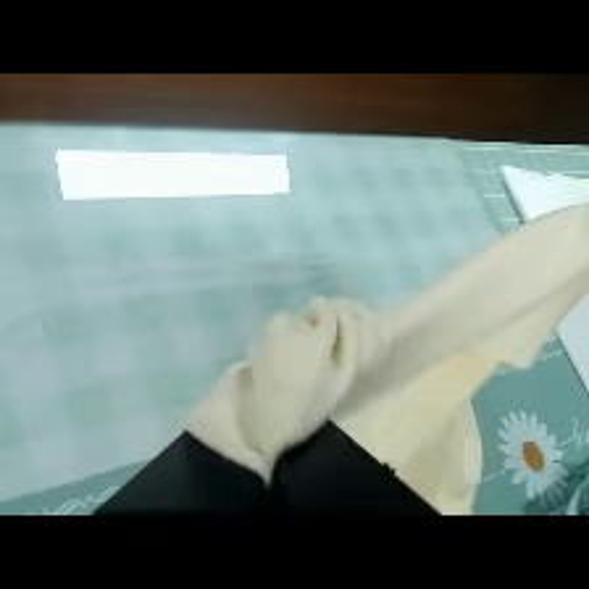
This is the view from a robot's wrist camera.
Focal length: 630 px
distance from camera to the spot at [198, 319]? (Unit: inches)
About 25.1 inches.
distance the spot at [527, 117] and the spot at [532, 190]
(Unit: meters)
About 1.781 meters.
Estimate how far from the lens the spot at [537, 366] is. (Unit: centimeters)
About 86.7 centimeters.
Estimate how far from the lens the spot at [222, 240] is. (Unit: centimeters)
About 69.7 centimeters.
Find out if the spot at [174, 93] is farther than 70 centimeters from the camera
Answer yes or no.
Yes.
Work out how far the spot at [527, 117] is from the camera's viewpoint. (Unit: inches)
About 103.6 inches.
